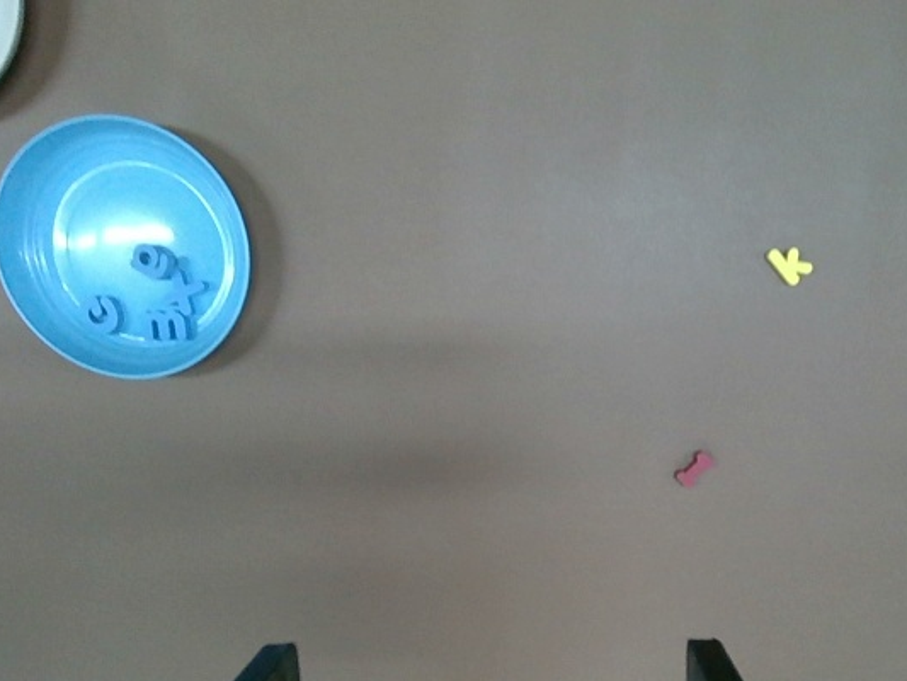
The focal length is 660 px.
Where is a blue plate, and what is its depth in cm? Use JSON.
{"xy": [119, 230], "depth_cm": 52.3}
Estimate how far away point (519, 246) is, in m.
0.53
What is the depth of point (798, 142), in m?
0.51
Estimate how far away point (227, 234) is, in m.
0.52
